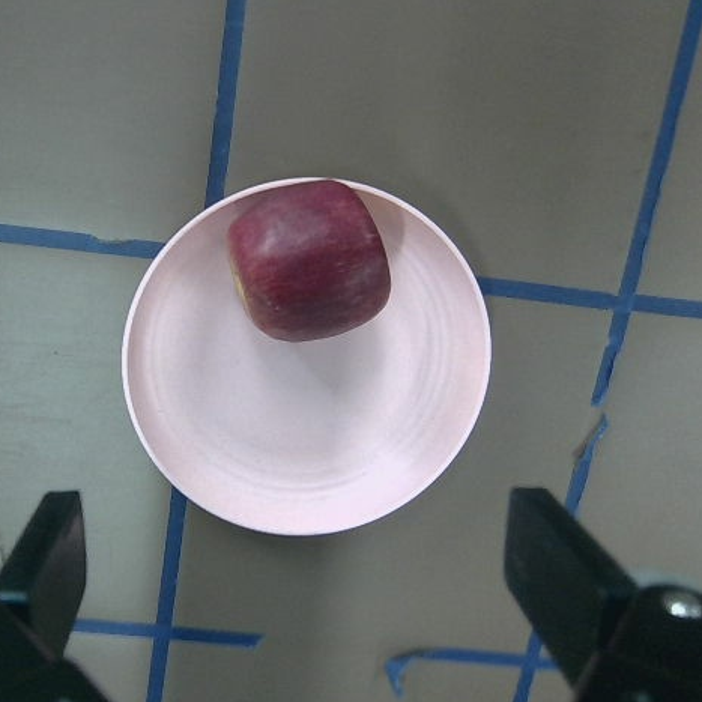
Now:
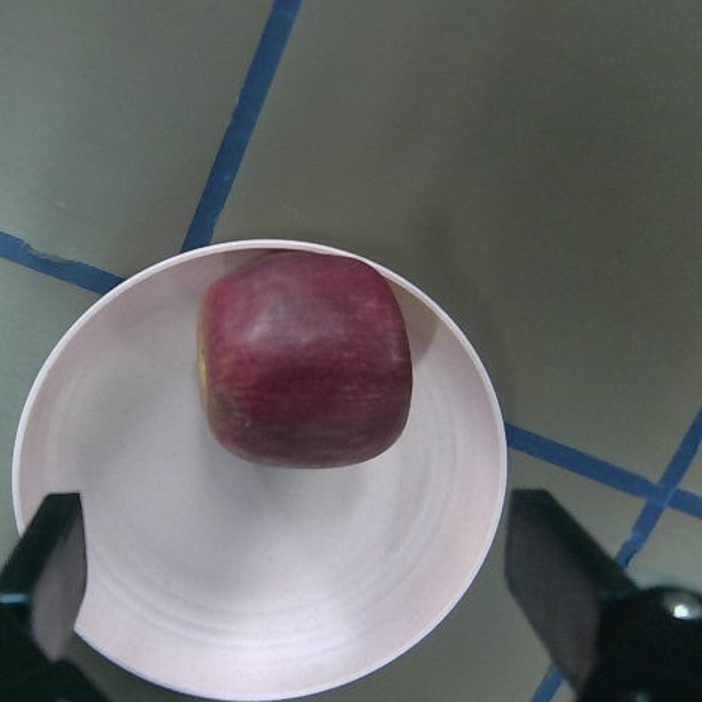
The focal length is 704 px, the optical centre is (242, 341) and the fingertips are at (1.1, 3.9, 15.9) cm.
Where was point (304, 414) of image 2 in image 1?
[313, 289]
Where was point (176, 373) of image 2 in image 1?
[223, 301]
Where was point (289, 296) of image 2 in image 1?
[283, 214]
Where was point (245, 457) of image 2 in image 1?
[284, 337]
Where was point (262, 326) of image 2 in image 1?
[269, 239]
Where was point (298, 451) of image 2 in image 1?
[318, 319]
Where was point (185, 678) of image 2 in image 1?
[290, 526]
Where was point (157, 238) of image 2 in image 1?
[184, 207]
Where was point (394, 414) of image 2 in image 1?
[377, 275]
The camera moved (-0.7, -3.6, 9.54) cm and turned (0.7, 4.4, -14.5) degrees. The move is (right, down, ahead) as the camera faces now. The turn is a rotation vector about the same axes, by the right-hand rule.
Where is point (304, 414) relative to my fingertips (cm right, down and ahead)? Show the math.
Match in image 1: (313, 289)
Lens distortion: small
Corrected for the turn = (313, 289) rotated by (-0.7, -4.4, 14.5) degrees = (269, 310)
Shift in y = 310 - 414 = -104 px
Pixels from centre = 310 - 341 = -31 px
Depth = (focal length × move down - pixels from centre × move ahead) / shift = (704 × (-3.6) - (-31) × 9.54) / (-104) = (-2534.4 - (-295.74)) / (-104) = -2238.66 / (-104) = 21.5 cm
Right of the camera = (x - centre x) × depth / focal length = (304 - 242) × 21.5 / 704 = 1.9 cm
Down from the camera = (y - centre y) × depth / focal length = (414 - 341) × 21.5 / 704 = 2.2 cm
From the fingertips = (right, down, depth) - fingertips = (1.9, 2.2, 21.5) - (1.1, 3.9, 15.9) = (0.8, -1.7, 5.6) cm
Between the fingers? no
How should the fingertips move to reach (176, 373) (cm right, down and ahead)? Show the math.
Match in image 1: (223, 301)
Lens distortion: small
Corrected for the turn = (223, 301) rotated by (-0.7, -4.4, 14.5) degrees = (179, 299)
Shift in y = 299 - 373 = -74 px
Pixels from centre = 299 - 341 = -42 px
Depth = (focal length × move down - pixels from centre × move ahead) / shift = (704 × (-3.6) - (-42) × 9.54) / (-74) = (-2534.4 - (-400.68)) / (-74) = -2133.72 / (-74) = 28.8 cm
Right of the camera = (x - centre x) × depth / focal length = (176 - 242) × 28.8 / 704 = -2.7 cm
Down from the camera = (y - centre y) × depth / focal length = (373 - 341) × 28.8 / 704 = 1.3 cm
From the fingertips = (right, down, depth) - fingertips = (-2.7, 1.3, 28.8) - (1.1, 3.9, 15.9) = (-3.8, -2.6, 12.9) cm
Between the fingers? no
